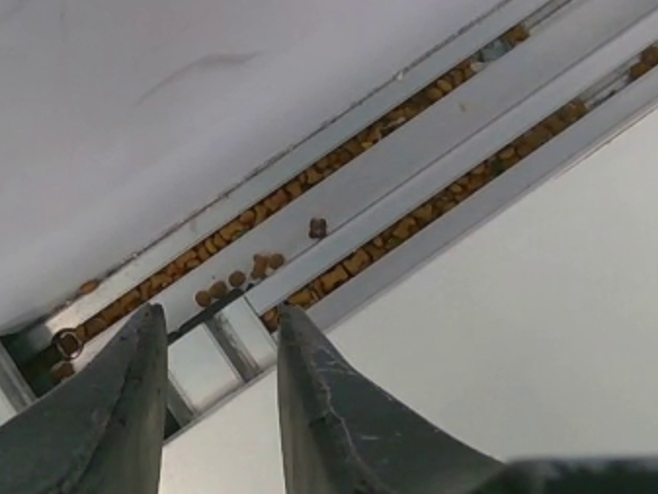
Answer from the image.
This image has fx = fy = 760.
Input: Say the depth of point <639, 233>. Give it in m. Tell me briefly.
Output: 0.292m.
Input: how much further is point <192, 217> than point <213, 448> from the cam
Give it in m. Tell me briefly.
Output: Roughly 0.050m farther from the camera.
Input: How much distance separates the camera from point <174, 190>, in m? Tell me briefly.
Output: Roughly 0.265m from the viewpoint.
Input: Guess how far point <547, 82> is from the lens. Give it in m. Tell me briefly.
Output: About 0.317m from the camera.
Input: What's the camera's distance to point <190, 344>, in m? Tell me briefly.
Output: Depth: 0.291m.
